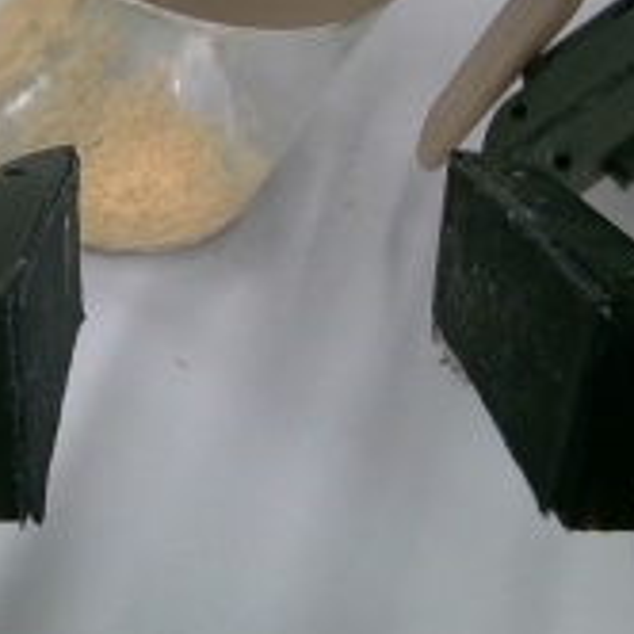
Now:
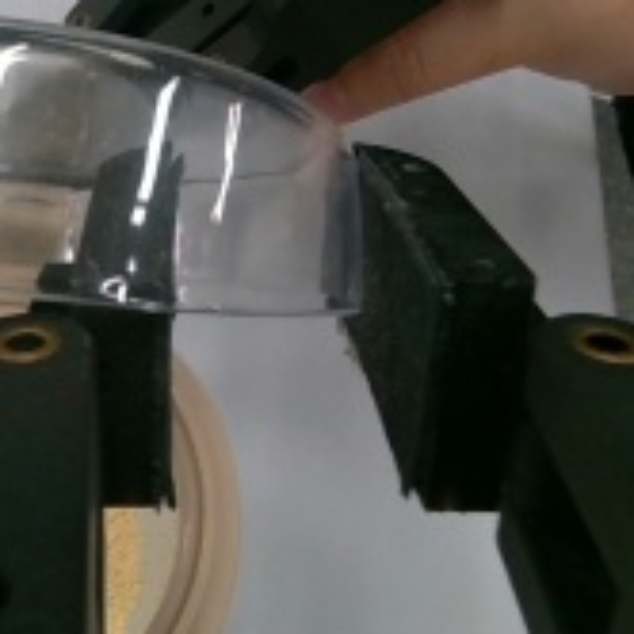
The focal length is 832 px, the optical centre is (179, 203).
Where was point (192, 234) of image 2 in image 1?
moved
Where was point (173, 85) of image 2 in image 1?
moved
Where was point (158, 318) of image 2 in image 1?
on the gripper
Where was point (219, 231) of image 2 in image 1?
moved
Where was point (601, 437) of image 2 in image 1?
on the gripper
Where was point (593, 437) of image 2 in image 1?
on the gripper
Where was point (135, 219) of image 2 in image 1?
moved
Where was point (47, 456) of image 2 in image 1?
on the gripper
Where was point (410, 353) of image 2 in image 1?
on the gripper
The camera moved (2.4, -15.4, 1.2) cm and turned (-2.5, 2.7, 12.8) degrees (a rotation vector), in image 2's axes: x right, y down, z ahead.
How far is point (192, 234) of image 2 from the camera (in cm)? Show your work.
Same point in image 1: it moved, so can't triangulate
Depth ≈ 8.0 cm
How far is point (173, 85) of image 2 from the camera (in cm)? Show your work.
Same point in image 1: it moved, so can't triangulate
Depth ≈ 8.0 cm
